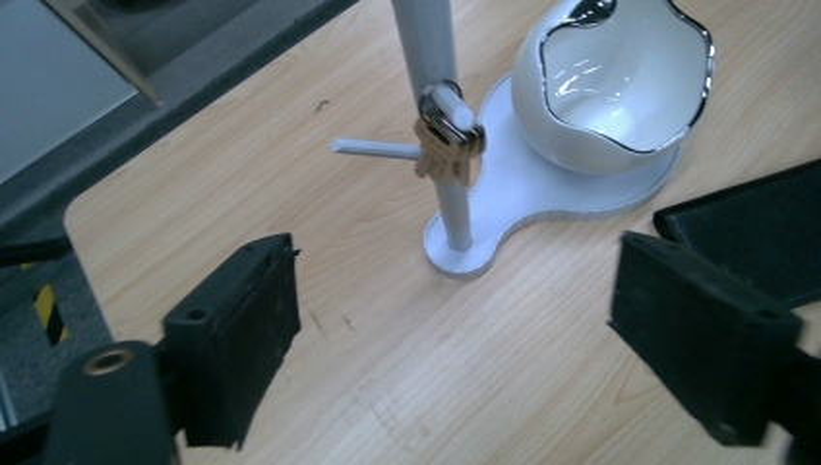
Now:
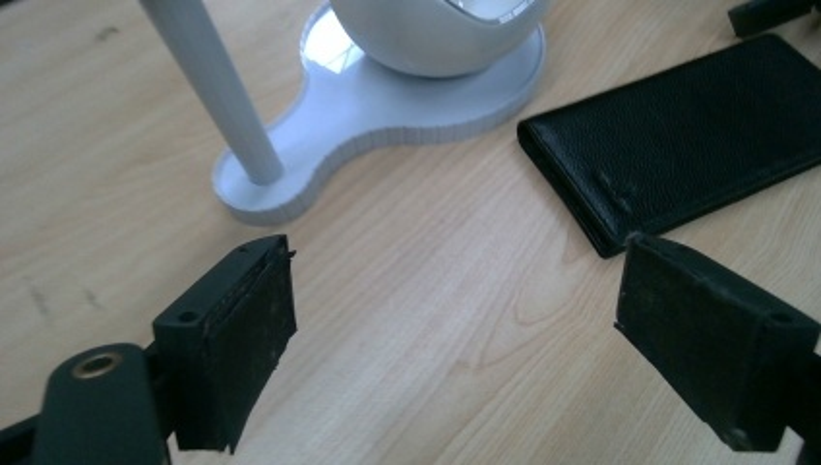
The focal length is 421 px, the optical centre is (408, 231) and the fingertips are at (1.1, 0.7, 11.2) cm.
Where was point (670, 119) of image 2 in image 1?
[790, 217]
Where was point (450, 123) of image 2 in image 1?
[599, 209]
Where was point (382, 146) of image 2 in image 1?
[542, 220]
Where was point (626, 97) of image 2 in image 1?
[751, 193]
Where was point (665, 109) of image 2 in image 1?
[785, 206]
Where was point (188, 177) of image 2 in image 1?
[399, 235]
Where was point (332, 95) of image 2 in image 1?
[505, 179]
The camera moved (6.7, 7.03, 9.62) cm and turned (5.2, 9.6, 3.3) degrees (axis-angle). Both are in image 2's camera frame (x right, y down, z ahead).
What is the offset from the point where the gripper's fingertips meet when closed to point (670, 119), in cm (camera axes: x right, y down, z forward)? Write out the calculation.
Match in image 1: (790, 217)
Lens distortion: small
Corrected for the turn = (790, 217) rotated by (-5.2, -9.6, -3.3) degrees = (677, 237)
Disparity in y = 237 - 119 = 118 px
Pixels from centre = 237 - 231 = 6 px
Depth = (focal length * move down - pixels from centre * move ahead) / disparity = (421 * 7.03 - 6 * 9.62) / 118 = (2959.63 - 57.72) / 118 = 2901.91 / 118 = 24.6 cm
Right of the camera: about 15.5 cm
Down from the camera: about -6.7 cm
Offset = (right, down, depth) - fingertips = (15.5, -6.7, 24.6) - (1.1, 0.7, 11.2) = (14.4, -7.4, 13.4) cm
Would closing now pinch that exact spot? no
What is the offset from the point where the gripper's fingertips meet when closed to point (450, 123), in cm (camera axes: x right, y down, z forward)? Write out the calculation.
Match in image 1: (599, 209)
Lens distortion: small
Corrected for the turn = (599, 209) rotated by (-5.2, -9.6, -3.3) degrees = (519, 239)
Disparity in y = 239 - 123 = 116 px
Pixels from centre = 239 - 231 = 8 px
Depth = (focal length * move down - pixels from centre * move ahead) / disparity = (421 * 7.03 - 8 * 9.62) / 116 = (2959.63 - 76.96) / 116 = 2882.67 / 116 = 24.9 cm
Right of the camera = (x - centre x) * depth / focal length = (450 - 408) * 24.9 / 421 = 2.5 cm
Down from the camera = (y - centre y) * depth / focal length = (123 - 231) * 24.9 / 421 = -6.4 cm
Offset = (right, down, depth) - fingertips = (2.5, -6.4, 24.9) - (1.1, 0.7, 11.2) = (1.4, -7.1, 13.7) cm
Would closing now pinch that exact spot? no
